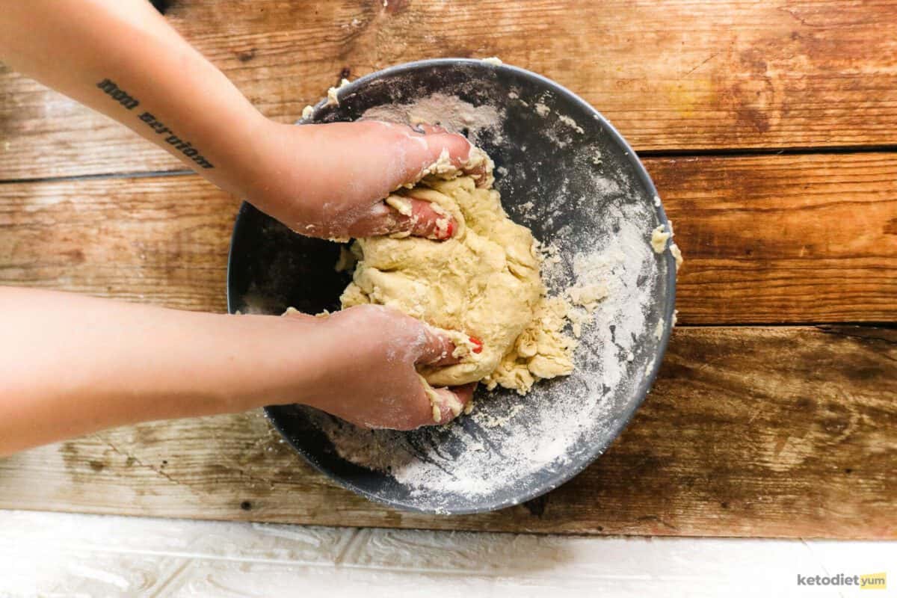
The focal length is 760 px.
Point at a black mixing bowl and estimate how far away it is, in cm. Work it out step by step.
Position in the image: (565, 217)
Edge pixels: (432, 511), (547, 81)
Span in the image = sqrt((547 - 432)**2 + (511 - 81)**2) = 445 px
Physical span ~ 30.0 cm
Distance = focal length * physical span / span in the image = 760 * 30.0 / 445 = 51.2 cm
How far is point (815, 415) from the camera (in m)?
0.552
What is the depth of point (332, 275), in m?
0.554
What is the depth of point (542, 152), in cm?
51.8
